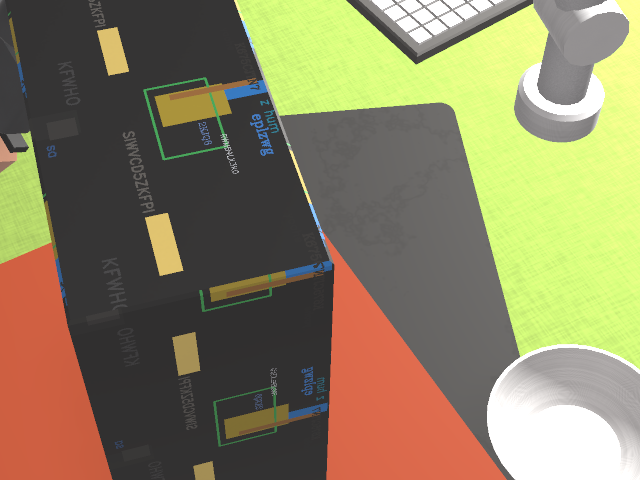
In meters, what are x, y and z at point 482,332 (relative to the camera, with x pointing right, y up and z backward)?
(0.128, -0.073, -0.924)

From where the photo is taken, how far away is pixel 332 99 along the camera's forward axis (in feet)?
3.54

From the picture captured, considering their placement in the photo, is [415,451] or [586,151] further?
[586,151]

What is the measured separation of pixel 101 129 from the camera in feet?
0.88

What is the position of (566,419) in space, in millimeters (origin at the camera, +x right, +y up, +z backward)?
(184, -134, -873)

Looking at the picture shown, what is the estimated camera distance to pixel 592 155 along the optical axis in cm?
104.0

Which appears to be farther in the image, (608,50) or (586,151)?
(586,151)

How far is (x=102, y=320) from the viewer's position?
0.784ft

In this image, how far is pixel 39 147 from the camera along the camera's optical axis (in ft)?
0.87

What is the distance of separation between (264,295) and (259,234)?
13 mm

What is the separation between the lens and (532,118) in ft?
3.40

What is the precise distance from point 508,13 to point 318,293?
0.94 meters

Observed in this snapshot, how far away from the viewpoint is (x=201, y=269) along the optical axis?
24.5 centimetres

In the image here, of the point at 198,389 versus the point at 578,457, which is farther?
the point at 578,457

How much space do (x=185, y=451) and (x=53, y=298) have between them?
0.31 meters

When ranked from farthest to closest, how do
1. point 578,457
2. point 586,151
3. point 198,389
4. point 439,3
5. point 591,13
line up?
point 439,3 → point 586,151 → point 591,13 → point 578,457 → point 198,389

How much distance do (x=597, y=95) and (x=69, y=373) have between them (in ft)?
2.07

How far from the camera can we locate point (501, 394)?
854 millimetres

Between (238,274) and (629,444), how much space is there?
0.67 m

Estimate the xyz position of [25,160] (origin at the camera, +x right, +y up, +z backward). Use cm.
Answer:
(-25.9, 7.0, -102.8)

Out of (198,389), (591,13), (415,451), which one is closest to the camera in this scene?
(198,389)

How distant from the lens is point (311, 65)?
3.622 ft

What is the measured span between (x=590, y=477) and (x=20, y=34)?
658 millimetres
